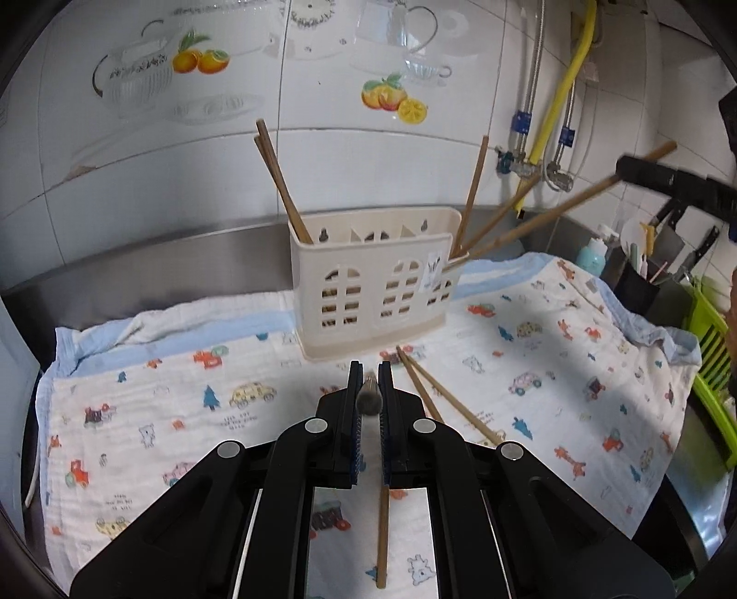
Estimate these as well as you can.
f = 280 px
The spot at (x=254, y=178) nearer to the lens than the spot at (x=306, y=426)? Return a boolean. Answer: False
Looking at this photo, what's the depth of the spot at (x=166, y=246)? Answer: Around 263 millimeters.
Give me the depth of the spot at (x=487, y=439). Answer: Around 243 millimeters.
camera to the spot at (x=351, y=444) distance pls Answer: Around 76 millimeters.
